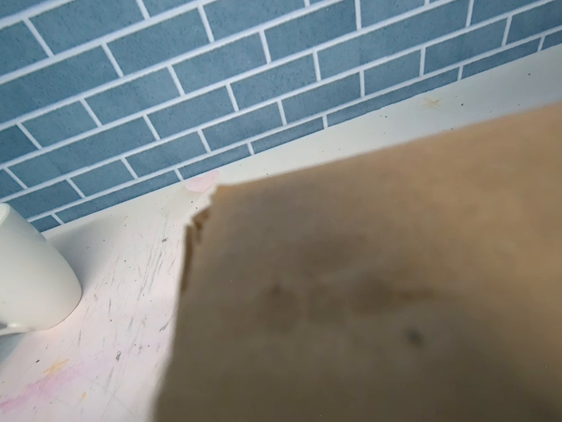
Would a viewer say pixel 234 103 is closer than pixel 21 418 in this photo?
No

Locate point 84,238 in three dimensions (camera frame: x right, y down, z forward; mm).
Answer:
(-274, 38, 404)

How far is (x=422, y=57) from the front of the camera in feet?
1.438

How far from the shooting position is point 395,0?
15.56 inches

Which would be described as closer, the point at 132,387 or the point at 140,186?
the point at 132,387

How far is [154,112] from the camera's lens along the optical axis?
42.7cm

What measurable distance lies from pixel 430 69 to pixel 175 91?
1.234ft

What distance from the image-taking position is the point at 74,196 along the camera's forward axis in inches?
18.73

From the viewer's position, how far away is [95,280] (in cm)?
32.6

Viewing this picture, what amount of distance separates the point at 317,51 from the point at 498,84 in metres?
0.245

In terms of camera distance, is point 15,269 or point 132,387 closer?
point 132,387

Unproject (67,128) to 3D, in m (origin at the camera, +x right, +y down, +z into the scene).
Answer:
(-0.297, -0.105, 0.421)

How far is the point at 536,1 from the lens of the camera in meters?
0.421

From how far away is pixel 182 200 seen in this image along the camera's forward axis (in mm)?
402

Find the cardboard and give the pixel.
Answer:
[422, 298]

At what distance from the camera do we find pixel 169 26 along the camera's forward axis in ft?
1.235

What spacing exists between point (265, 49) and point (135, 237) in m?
0.287

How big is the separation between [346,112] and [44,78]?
409 millimetres
